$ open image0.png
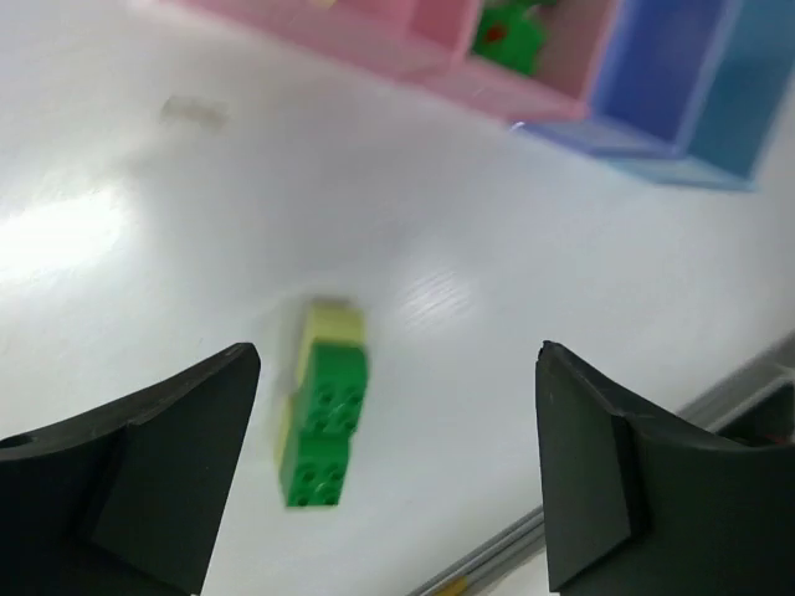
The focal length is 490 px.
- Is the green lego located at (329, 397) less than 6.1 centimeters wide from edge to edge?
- Yep
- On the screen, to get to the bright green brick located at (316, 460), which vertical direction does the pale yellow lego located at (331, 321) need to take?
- Down
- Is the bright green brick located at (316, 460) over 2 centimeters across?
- Yep
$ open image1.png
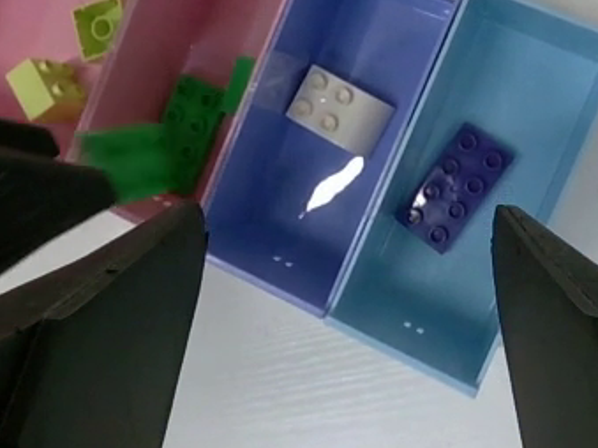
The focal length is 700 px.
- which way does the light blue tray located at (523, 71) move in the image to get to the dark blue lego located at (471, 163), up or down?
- Down
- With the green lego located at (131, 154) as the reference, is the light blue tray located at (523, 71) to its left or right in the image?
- Right
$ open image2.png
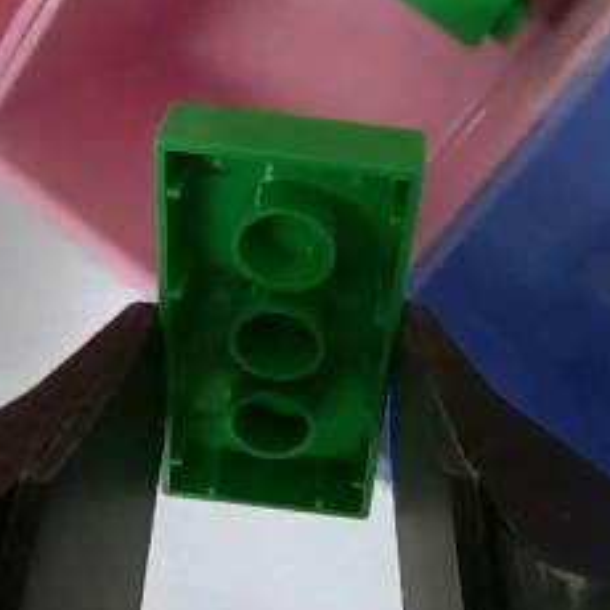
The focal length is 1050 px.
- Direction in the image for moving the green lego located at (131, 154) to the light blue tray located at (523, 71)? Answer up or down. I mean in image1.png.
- Up
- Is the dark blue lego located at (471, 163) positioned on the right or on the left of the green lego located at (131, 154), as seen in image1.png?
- Right
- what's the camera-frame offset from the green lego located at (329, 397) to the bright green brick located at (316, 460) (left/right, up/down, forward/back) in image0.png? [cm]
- Left 0.9 centimeters, down 3.6 centimeters and forward 0.8 centimeters
